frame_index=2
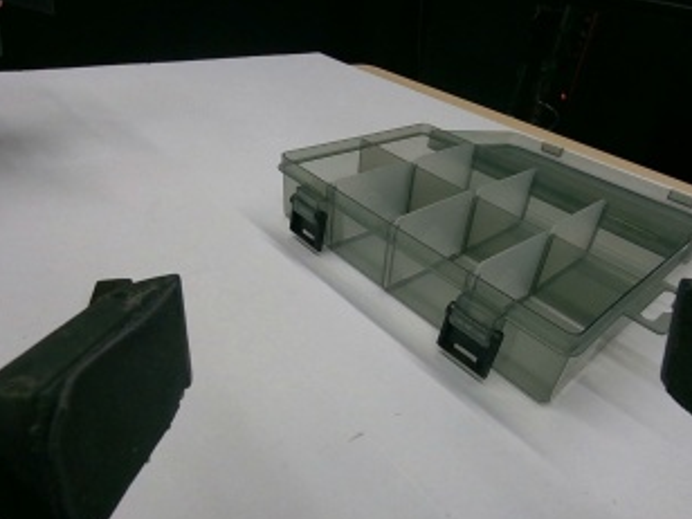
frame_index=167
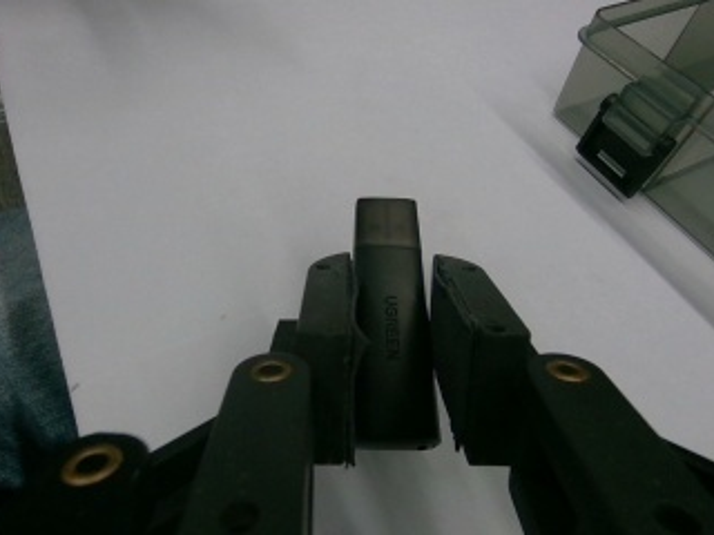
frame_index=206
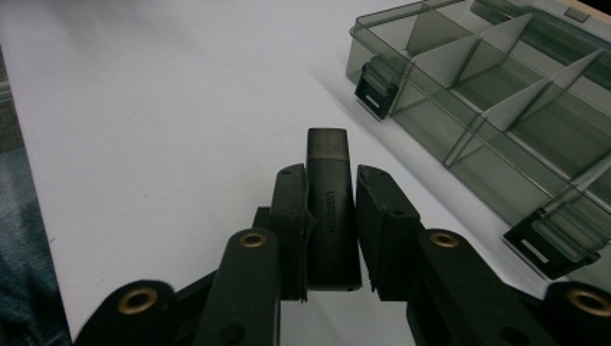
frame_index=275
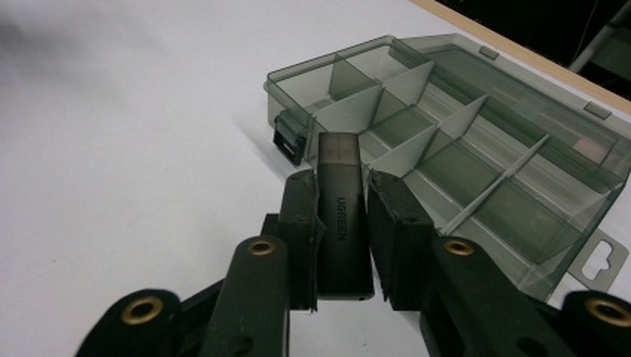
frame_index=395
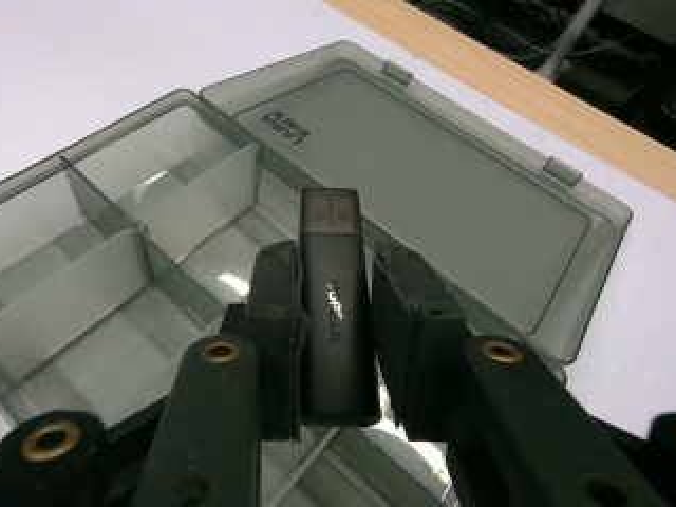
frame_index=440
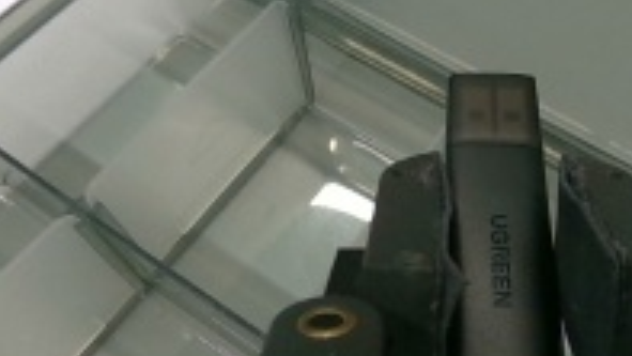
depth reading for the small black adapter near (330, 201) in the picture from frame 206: 9.2 centimeters.
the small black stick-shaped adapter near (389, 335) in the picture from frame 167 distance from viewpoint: 9.1 centimeters.
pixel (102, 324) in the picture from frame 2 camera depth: 6.8 centimeters.
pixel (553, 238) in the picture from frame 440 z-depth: 9.2 centimeters.
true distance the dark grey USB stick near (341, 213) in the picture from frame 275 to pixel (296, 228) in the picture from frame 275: 2.4 centimeters.
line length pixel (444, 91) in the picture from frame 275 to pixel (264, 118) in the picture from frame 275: 14.7 centimeters.
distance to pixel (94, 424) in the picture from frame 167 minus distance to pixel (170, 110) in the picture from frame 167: -6.6 centimeters.
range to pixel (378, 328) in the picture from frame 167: 9.2 centimeters.
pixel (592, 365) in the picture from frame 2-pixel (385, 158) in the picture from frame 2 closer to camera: Pixel (592, 365) in the picture from frame 2.
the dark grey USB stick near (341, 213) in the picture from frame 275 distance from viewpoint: 9.1 centimeters.
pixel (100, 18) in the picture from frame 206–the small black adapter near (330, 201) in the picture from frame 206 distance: 25.5 centimeters.
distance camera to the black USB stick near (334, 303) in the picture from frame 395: 9.3 centimeters.
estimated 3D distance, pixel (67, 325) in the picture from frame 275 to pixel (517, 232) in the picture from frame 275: 24.3 centimeters.
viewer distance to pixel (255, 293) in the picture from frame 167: 14.0 centimeters.
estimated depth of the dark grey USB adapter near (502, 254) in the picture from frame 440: 8.9 centimeters.
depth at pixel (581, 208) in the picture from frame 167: 16.8 centimeters.
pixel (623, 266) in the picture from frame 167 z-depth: 15.5 centimeters.
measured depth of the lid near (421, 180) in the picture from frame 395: 25.4 centimeters.
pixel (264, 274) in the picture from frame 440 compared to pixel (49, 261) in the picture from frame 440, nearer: Pixel (49, 261) in the picture from frame 440.
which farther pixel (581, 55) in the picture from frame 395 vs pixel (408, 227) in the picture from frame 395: Pixel (581, 55) in the picture from frame 395.
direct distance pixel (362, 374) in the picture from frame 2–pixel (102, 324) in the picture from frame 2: 15.2 centimeters.
